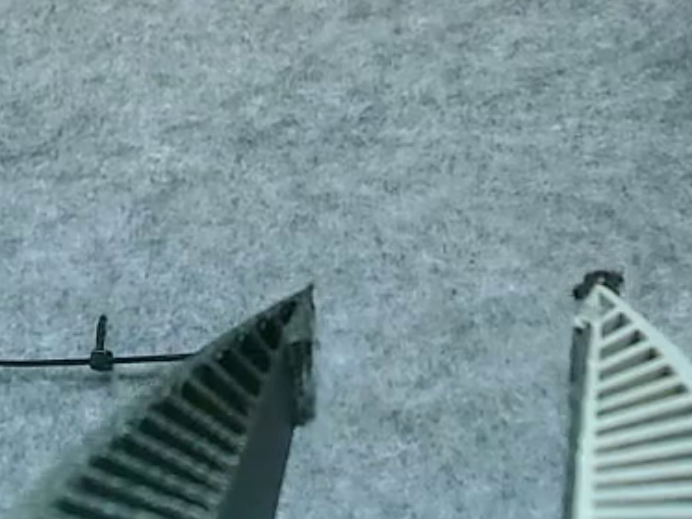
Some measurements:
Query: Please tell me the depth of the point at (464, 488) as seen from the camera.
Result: 18.8 cm
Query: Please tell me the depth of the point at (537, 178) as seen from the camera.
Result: 20.1 cm
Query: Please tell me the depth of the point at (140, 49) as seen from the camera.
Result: 23.5 cm
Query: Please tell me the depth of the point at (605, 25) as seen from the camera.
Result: 20.7 cm
